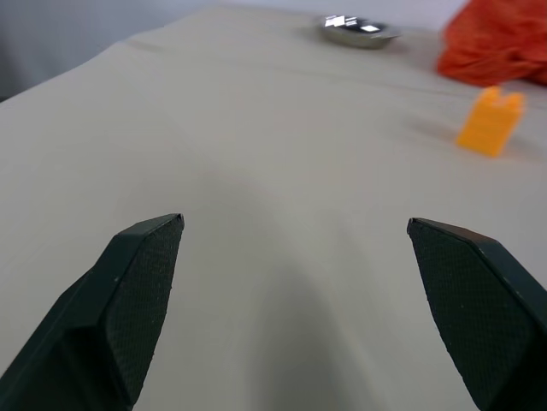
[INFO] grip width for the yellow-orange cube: 3.3 centimetres
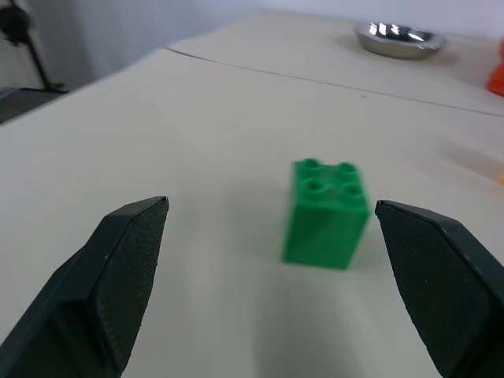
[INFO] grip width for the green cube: 3.0 centimetres
